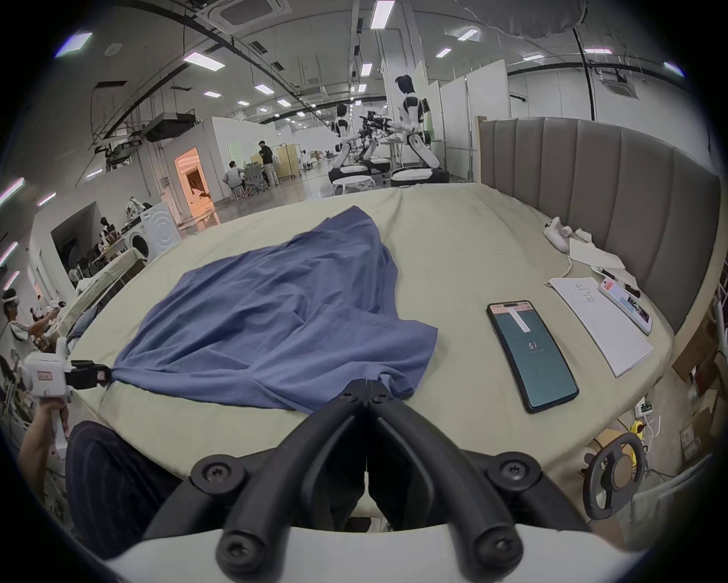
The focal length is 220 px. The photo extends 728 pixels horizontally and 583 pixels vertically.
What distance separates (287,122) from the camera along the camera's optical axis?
572.3 cm

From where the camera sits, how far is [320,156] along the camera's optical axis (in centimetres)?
640.3

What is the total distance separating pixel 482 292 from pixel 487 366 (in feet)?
0.447

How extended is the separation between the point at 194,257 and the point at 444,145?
172.43 inches

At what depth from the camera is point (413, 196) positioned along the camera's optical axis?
0.827m

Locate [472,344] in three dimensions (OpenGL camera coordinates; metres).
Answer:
(0.132, -0.064, -0.236)

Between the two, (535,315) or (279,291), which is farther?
(279,291)

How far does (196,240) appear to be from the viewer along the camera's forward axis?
3.000 ft

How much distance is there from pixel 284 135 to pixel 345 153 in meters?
4.671

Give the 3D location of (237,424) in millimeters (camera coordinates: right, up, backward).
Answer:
(-142, -149, -186)

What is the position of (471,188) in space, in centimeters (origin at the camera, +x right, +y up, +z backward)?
(52.4, 50.5, -89.1)

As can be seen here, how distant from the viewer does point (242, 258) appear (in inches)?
20.34

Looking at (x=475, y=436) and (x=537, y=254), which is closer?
(x=475, y=436)

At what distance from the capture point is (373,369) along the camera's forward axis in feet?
0.625

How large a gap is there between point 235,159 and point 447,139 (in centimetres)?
664.1

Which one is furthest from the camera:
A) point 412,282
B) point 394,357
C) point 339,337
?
point 412,282

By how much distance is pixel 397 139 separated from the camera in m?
3.129

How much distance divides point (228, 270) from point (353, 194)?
0.738 metres

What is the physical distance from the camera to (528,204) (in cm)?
63.1

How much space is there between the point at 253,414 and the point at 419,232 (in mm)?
498

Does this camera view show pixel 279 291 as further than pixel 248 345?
Yes

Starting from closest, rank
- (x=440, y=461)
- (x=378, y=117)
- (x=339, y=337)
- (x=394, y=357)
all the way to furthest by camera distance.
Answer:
1. (x=440, y=461)
2. (x=394, y=357)
3. (x=339, y=337)
4. (x=378, y=117)

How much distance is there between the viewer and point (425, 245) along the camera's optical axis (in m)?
0.452
